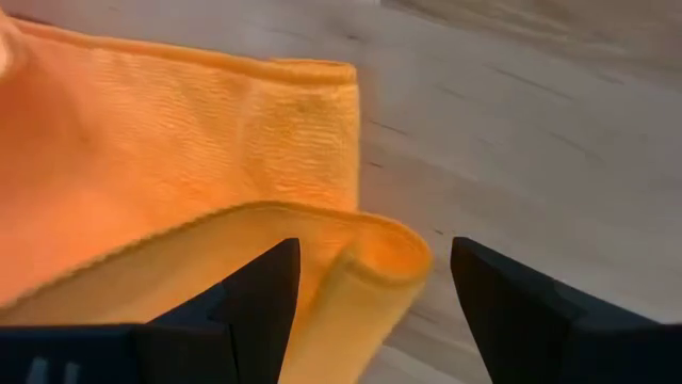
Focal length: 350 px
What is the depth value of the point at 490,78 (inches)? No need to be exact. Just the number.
4
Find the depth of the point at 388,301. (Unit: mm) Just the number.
145
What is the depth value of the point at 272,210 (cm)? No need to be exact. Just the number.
15
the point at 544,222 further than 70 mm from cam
yep
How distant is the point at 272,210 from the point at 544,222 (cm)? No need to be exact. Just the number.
10
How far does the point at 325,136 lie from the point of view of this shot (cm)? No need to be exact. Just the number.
13
